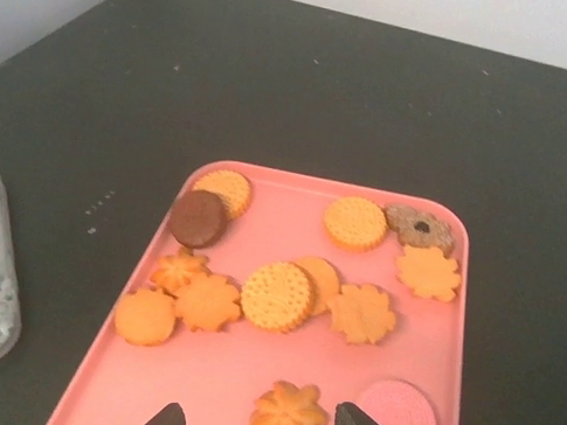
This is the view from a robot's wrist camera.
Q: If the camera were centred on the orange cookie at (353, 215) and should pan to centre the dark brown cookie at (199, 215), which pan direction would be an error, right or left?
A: right
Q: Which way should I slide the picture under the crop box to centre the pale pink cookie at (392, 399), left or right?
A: left
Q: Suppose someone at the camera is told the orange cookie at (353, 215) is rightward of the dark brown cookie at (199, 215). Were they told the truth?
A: yes
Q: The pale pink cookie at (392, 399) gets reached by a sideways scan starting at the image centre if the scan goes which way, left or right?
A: right
